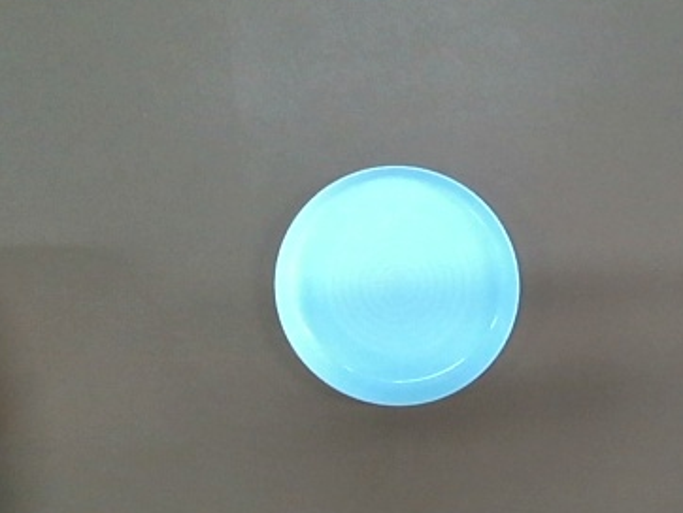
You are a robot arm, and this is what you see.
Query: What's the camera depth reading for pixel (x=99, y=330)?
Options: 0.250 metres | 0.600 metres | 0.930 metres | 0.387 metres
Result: 0.600 metres
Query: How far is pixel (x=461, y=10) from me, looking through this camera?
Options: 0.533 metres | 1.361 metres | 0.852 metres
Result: 0.533 metres
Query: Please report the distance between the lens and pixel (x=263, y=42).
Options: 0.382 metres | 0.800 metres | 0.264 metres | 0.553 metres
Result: 0.553 metres
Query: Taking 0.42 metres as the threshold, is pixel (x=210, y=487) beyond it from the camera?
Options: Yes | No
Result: Yes
